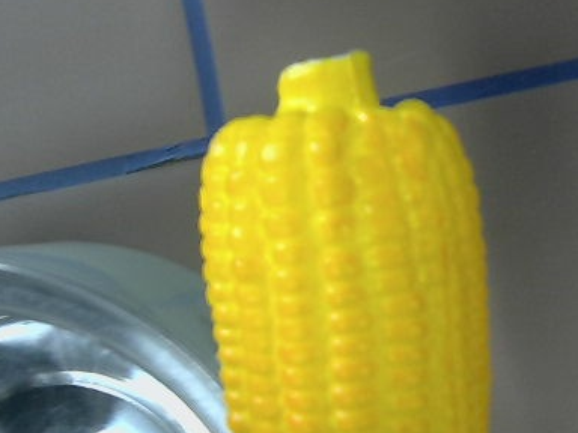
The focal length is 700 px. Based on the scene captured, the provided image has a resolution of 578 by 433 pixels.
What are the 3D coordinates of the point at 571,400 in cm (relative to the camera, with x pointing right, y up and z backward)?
(13.8, -9.0, -33.3)

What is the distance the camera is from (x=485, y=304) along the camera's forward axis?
0.12m

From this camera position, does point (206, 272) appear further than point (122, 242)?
No

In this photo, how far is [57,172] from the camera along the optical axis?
0.36 m

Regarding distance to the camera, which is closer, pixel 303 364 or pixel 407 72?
pixel 303 364

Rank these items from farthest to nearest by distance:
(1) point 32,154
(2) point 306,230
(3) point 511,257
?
(1) point 32,154, (3) point 511,257, (2) point 306,230

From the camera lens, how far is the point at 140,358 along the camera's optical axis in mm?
219

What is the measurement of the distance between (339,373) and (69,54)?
300 mm

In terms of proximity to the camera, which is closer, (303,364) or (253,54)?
(303,364)

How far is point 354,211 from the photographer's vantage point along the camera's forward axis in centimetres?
11.0

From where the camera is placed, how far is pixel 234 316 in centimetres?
11.6

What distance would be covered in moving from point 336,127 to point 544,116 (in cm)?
25.7

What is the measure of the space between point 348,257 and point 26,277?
14.2cm

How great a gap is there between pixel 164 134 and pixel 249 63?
0.06m

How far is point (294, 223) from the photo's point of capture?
11.0 cm

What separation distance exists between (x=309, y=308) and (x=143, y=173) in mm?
262

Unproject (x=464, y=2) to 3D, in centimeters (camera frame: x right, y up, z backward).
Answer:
(8.5, 10.4, -34.7)

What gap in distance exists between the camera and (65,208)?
1.184ft

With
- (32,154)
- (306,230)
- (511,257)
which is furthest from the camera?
(32,154)

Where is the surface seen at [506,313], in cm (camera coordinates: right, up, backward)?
(10.7, -4.8, -33.8)

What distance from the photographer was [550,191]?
0.34 meters

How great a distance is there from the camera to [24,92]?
36.5 centimetres

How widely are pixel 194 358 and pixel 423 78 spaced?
19.7cm
